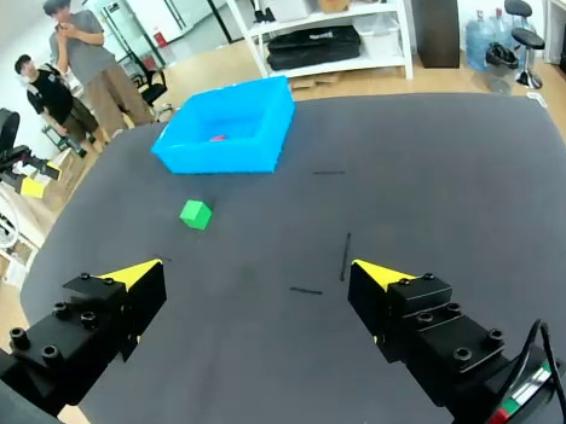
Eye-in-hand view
**Question:** What is the Euclidean distance between the surface at (x=483, y=189) and the surface at (x=206, y=158)?
**Answer:** 40.4 centimetres.

**Question:** I'd like the distance from the camera to the surface at (x=399, y=106).
**Answer:** 36.8 centimetres.

**Question:** Does the camera see the surface at (x=288, y=32) from a shorter distance than the surface at (x=483, y=189)?
**Answer:** No.

**Question:** How far is the surface at (x=399, y=106) from the surface at (x=218, y=289)?
**Answer:** 38.8 centimetres.

**Question:** the surface at (x=206, y=158) vs the surface at (x=218, y=289), which is further away
**Answer:** The surface at (x=206, y=158).

